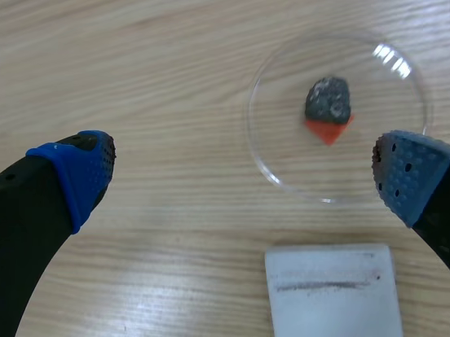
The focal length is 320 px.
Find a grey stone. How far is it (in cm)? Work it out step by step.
Position in the image: (328, 98)
Opposite edges: (306, 100), (349, 100)
Size in the image = 349 - 306 = 43 px
Real size ≈ 2.0 cm
Depth = focal length · real size / size in the image = 320 · 2.0 / 43 = 14.9 cm
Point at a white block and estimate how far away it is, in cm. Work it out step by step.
Position in the image: (333, 292)
Opposite edges: (267, 290), (396, 290)
Size in the image = 396 - 267 = 129 px
Real size ≈ 6.2 cm
Depth = focal length · real size / size in the image = 320 · 6.2 / 129 = 15.4 cm
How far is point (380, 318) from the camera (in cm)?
15.1
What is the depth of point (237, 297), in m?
0.189
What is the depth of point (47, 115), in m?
0.245
